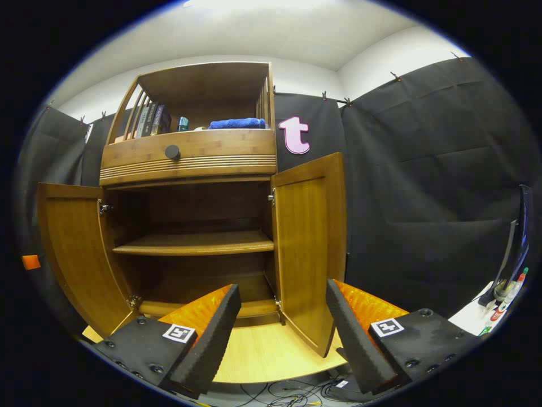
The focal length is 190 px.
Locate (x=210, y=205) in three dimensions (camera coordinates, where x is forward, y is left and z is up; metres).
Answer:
(0.825, 0.289, -0.010)

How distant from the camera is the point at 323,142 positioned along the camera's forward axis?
1.150m

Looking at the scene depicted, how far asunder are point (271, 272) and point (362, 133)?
1.180 meters

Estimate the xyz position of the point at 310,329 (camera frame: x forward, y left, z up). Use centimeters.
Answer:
(33.9, -9.8, -36.2)

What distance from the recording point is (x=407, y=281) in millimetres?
705

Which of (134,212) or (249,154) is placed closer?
(249,154)

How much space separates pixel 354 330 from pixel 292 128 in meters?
1.212

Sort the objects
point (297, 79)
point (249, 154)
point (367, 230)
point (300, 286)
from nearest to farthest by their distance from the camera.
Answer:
point (300, 286) → point (249, 154) → point (367, 230) → point (297, 79)

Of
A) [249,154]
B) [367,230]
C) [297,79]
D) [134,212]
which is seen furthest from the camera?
[297,79]

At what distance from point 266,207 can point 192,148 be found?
0.338 meters

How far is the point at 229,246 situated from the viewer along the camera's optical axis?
21.04 inches

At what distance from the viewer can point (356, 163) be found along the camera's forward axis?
45.57 inches

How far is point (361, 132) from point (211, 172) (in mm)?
1138

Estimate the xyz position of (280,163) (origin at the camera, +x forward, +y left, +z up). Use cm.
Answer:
(108.3, -6.0, 28.4)

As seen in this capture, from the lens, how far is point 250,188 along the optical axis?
2.844ft

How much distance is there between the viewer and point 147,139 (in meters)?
0.422

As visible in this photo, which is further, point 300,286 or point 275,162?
point 275,162

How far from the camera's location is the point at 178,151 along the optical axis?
0.415 meters

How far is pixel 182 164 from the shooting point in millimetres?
450

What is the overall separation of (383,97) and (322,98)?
1.648 feet

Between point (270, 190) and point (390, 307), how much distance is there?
1.567 feet

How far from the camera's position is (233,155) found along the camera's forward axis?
1.580 feet
